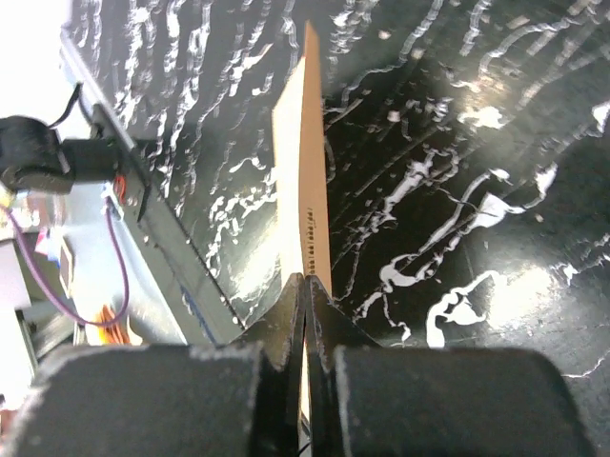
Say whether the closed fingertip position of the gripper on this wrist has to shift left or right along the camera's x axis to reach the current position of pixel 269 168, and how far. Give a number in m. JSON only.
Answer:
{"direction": "left", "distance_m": 0.032}

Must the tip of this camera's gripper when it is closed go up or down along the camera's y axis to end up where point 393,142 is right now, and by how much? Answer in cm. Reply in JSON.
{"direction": "up", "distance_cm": 7.5}

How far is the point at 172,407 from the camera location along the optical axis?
31 mm

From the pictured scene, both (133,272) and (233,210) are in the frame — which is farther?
(133,272)

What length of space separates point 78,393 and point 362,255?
9.28 inches

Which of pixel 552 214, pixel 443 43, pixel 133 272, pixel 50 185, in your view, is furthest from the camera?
pixel 133 272

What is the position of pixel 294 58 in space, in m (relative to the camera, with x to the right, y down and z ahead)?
(-0.011, -0.130, 0.277)

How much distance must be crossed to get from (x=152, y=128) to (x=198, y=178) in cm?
11.8

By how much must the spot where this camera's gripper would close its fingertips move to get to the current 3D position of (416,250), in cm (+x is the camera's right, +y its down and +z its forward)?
(6.8, -0.8, 8.1)

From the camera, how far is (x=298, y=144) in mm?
149

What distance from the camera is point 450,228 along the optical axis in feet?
0.70

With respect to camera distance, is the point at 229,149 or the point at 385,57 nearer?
the point at 385,57

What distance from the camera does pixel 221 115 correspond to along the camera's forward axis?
35.2 cm

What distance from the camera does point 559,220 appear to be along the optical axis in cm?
17.5

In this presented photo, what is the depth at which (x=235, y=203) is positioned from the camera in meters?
0.36

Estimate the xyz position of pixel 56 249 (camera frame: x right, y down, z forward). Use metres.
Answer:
(-0.632, 0.044, 0.927)

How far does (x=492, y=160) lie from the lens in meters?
0.19

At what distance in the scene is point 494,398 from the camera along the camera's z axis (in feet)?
0.10

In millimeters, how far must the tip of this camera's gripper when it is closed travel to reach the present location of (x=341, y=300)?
138

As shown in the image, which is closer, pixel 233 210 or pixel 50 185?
pixel 233 210

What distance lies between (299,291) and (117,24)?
52.5 centimetres

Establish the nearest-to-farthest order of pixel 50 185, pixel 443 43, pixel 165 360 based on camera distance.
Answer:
pixel 165 360 < pixel 443 43 < pixel 50 185

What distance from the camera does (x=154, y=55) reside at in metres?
0.42

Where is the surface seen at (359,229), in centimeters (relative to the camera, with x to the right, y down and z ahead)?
(3.5, -0.2, 25.9)

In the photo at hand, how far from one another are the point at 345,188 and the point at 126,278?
0.47m

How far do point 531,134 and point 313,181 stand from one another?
4.40 inches

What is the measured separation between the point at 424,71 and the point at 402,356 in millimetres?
210
